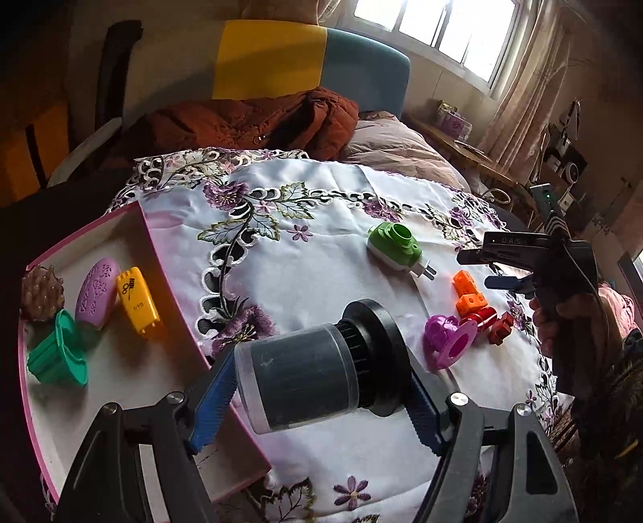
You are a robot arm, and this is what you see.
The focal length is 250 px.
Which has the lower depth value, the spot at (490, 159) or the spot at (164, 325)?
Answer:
the spot at (164, 325)
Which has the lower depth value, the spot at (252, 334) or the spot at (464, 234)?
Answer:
the spot at (252, 334)
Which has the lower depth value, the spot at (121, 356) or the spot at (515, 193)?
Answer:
the spot at (121, 356)
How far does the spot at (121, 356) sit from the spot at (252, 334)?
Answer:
12.0 centimetres
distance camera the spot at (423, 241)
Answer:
34.3 centimetres
